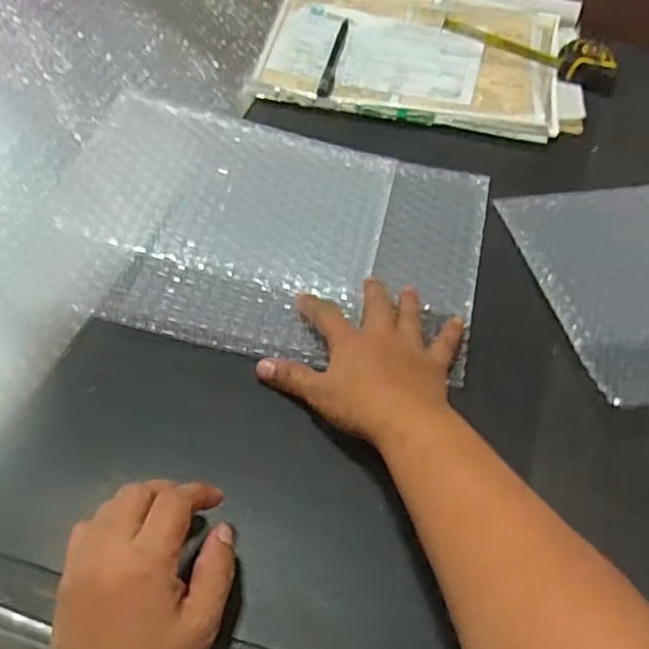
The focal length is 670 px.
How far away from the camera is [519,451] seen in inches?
17.23

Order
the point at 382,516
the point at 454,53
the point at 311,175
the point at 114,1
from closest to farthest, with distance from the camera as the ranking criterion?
the point at 382,516
the point at 311,175
the point at 114,1
the point at 454,53

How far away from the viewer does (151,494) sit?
0.346 m

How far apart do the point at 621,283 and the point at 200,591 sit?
1.278 ft

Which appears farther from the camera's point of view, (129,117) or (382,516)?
(129,117)

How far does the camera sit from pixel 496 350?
481 millimetres

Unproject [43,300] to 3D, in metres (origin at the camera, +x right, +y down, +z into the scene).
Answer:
(-0.198, -0.017, 0.473)

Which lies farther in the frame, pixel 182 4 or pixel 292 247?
pixel 182 4

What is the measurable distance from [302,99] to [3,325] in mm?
372

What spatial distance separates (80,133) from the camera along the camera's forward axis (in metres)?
0.560

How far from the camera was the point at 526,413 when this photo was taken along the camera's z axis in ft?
1.476

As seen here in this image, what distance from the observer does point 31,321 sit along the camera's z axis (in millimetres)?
462

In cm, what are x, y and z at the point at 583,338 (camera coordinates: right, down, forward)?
(18.5, 1.0, 47.5)

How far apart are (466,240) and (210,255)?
209mm

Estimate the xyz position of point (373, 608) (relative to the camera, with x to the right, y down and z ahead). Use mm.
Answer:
(27, 155, 361)

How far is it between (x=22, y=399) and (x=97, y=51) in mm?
354

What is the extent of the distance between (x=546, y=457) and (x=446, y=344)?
10.1cm

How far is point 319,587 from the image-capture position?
0.371 m

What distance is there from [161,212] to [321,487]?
25.7 cm

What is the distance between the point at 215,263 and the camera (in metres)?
0.512

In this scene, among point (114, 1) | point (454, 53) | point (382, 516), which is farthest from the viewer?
point (454, 53)

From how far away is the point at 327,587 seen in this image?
1.216 ft

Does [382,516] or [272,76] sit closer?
[382,516]
